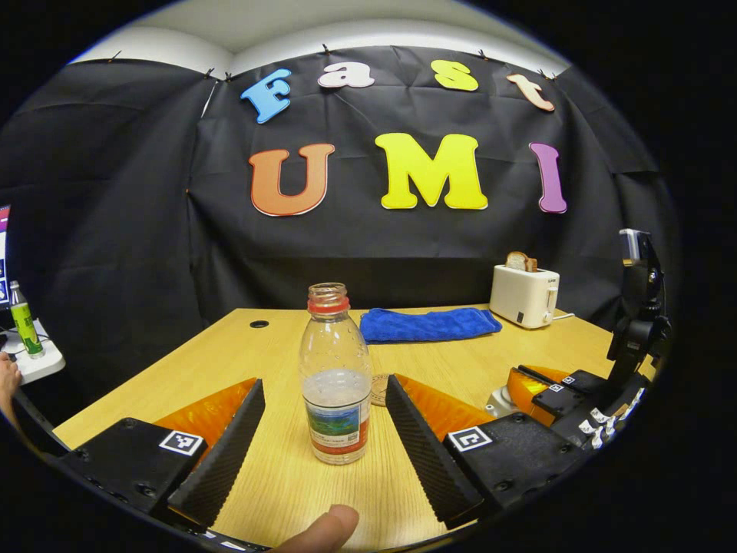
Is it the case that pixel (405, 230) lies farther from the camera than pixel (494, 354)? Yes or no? Yes.
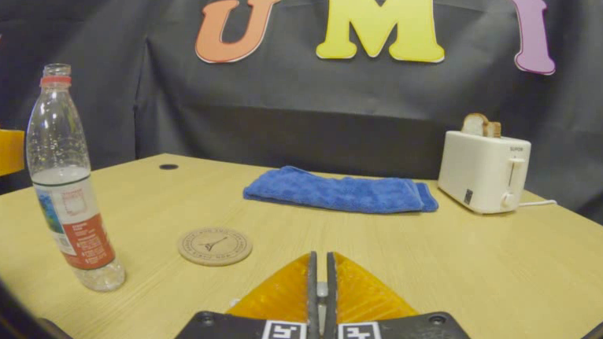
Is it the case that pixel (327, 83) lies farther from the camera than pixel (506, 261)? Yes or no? Yes.
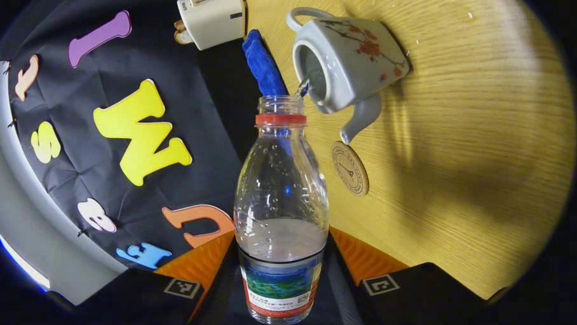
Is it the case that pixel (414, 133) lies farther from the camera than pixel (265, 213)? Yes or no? Yes.
